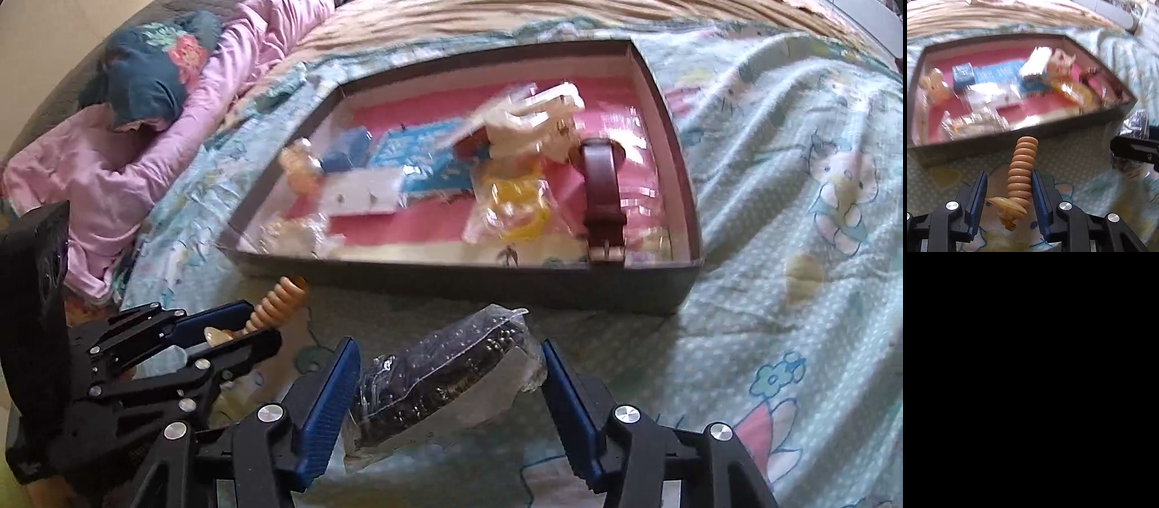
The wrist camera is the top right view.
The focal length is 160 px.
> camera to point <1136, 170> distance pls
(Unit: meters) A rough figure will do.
0.13 m
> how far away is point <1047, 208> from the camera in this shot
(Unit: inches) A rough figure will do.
3 in
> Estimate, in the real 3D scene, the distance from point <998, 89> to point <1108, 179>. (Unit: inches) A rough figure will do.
7 in
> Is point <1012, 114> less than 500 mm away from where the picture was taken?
yes
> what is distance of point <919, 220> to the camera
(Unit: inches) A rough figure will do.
2 in
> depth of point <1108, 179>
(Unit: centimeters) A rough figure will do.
16 cm
